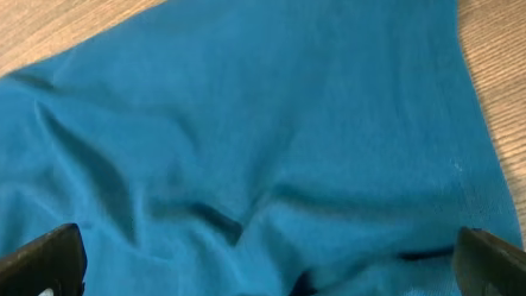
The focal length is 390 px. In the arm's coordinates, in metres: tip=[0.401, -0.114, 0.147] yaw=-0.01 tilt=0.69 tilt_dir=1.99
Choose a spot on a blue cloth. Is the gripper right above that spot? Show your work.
Blue cloth: pixel (251, 138)
Going straight down, the gripper lands at: (361, 204)
Gap right in the picture ~ -0.076 m
Gap up in the picture ~ 0.043 m
Picture right, in the arm's axes = (cos(yaw), sin(yaw)) = (cos(-0.01), sin(-0.01)) = (1.000, -0.010)
Picture up, in the arm's axes = (-sin(yaw), cos(yaw)) = (0.010, 1.000)
Move = gap right * picture right + gap up * picture up = -0.076 * (1.000, -0.010) + 0.043 * (0.010, 1.000) = (-0.076, 0.044) m
New position = tip + move = (0.401, -0.114) + (-0.076, 0.044) = (0.325, -0.070) m
Distance to move = sqrt((-0.076)**2 + 0.044**2) = 0.088 m
Lined up (within 0.02 m)? 0.088 >= 0.02, so no
